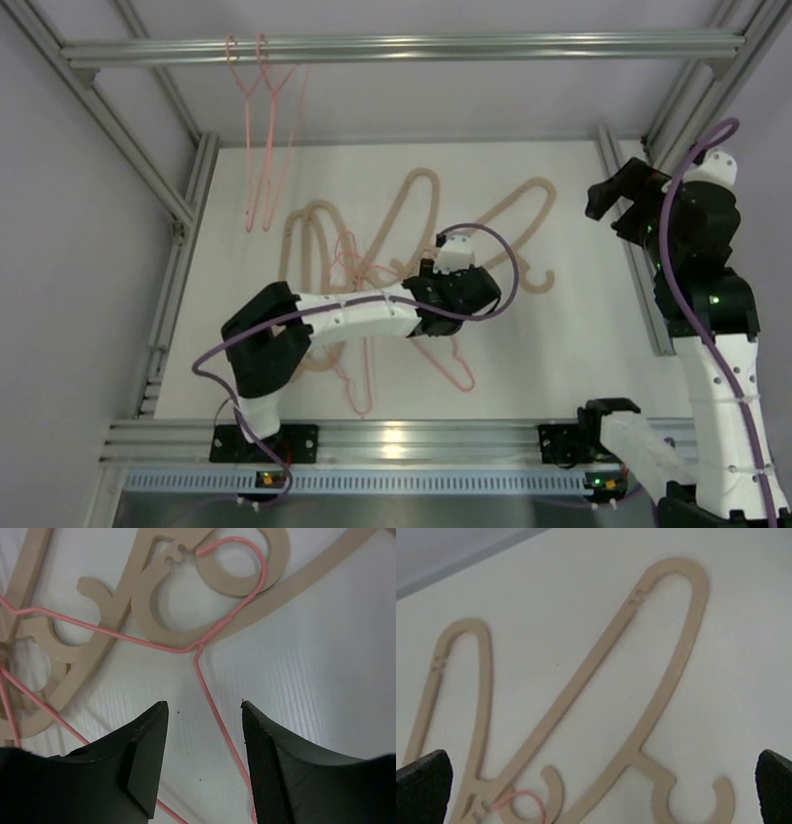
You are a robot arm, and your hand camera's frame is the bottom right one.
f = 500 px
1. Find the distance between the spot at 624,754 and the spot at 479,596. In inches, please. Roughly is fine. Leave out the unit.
13
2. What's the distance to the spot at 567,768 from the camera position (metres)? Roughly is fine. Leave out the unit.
0.53
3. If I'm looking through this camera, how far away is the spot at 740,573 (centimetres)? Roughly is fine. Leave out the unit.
53
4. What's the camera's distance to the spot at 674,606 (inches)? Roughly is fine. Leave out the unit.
22
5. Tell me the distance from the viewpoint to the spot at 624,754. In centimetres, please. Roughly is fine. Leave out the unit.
51
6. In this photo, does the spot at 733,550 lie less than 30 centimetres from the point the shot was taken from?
no
